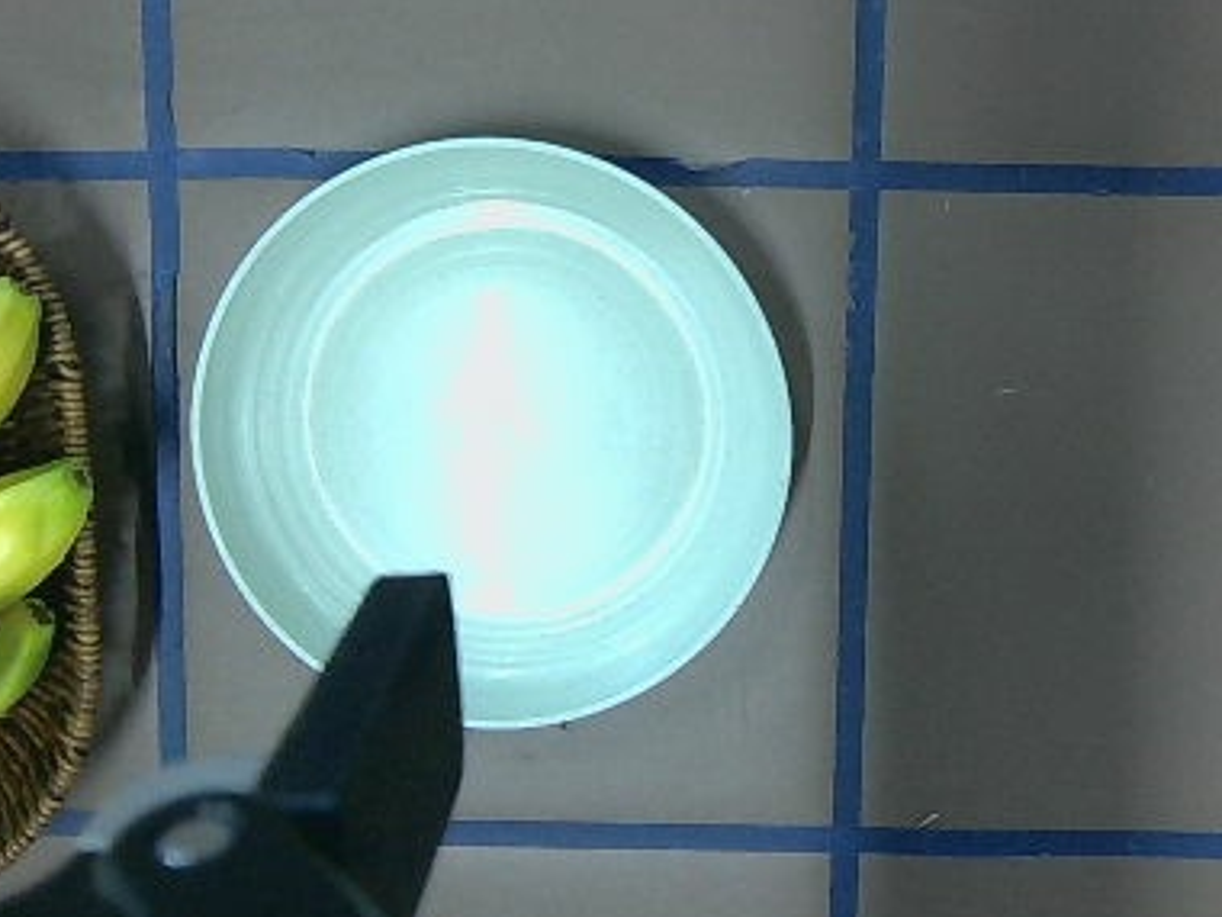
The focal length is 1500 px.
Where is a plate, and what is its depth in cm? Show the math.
Position in the image: (490, 371)
Edge pixels: (214, 322), (777, 533)
Size in pixels = sqrt((777 - 214)**2 + (533 - 322)**2) = 601 px
Actual size ~ 19.8 cm
Depth = focal length * actual size / size in pixels = 1500 * 19.8 / 601 = 49.4 cm
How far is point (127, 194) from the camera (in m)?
0.513
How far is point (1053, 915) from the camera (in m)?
0.538
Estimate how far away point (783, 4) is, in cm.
50.6
